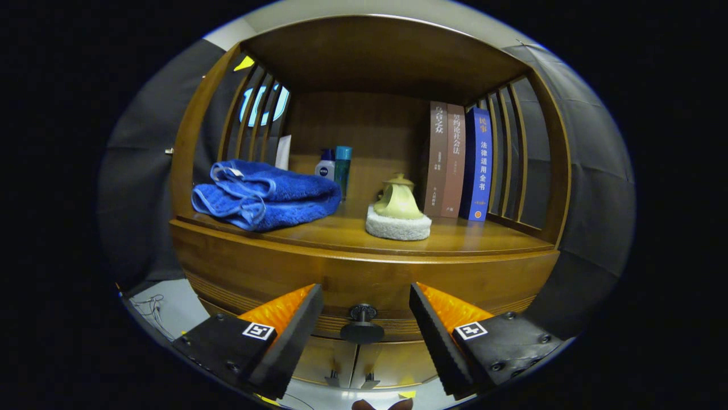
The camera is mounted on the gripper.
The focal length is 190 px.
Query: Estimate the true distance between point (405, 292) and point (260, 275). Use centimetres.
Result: 12.9
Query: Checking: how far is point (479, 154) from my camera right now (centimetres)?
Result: 29.0
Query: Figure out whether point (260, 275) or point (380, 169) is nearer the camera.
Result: point (260, 275)
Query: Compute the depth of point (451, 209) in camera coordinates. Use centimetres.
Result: 32.8
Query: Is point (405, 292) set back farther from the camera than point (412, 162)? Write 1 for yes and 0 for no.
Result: 0
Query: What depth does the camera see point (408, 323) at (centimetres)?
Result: 14.2
